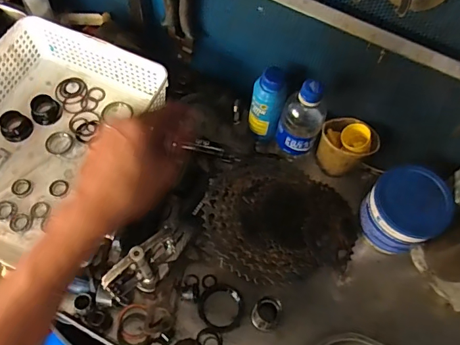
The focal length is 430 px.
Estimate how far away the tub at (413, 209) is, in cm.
59.6
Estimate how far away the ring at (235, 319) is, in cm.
57.4
